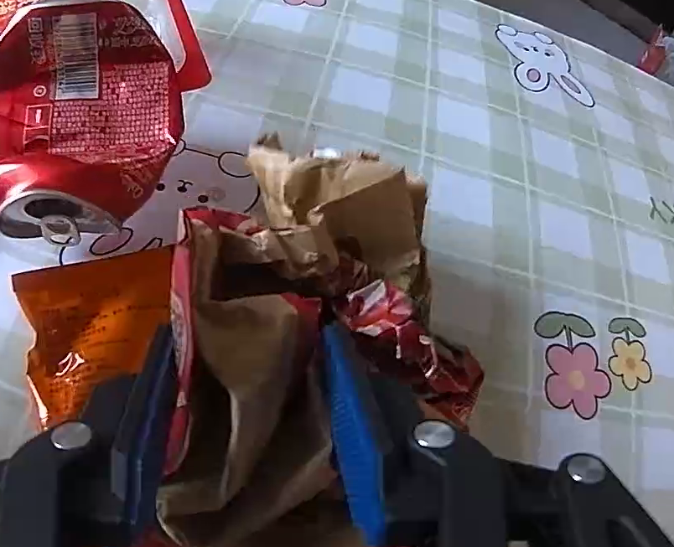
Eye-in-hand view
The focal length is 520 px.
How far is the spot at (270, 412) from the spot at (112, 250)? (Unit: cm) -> 13.6 centimetres
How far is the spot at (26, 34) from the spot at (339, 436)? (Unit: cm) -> 18.7 centimetres
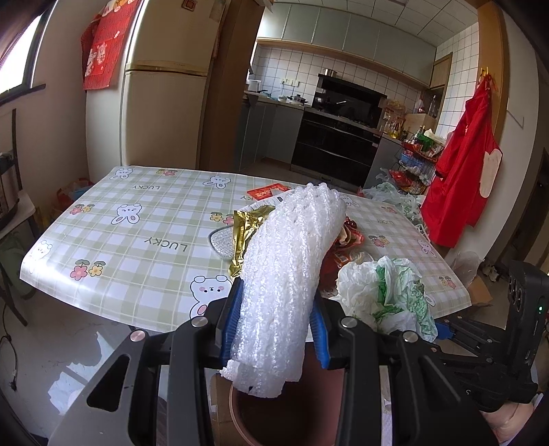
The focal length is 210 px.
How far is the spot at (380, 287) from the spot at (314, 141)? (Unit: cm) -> 230.3 centimetres
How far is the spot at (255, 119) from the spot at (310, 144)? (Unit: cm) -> 78.0 centimetres
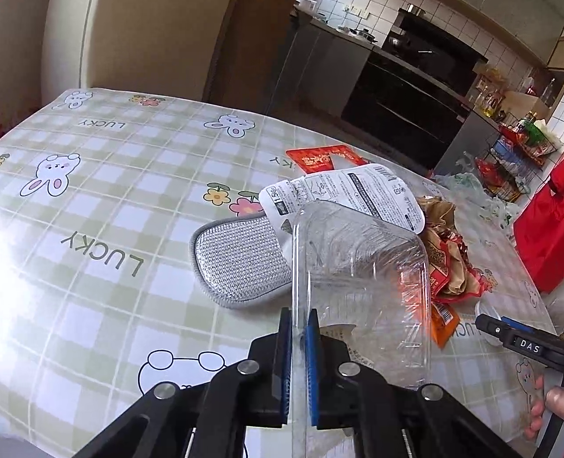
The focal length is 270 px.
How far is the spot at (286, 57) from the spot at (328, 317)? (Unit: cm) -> 158.3 centimetres
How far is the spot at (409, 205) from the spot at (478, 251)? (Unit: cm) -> 30.5 centimetres
